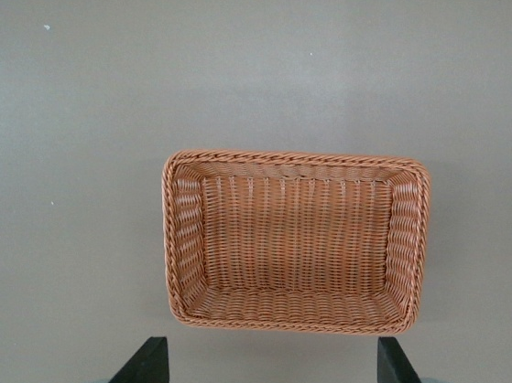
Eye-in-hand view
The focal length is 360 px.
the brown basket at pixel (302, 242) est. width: 24 cm
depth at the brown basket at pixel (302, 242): 53 cm
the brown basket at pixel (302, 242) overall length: 34 cm
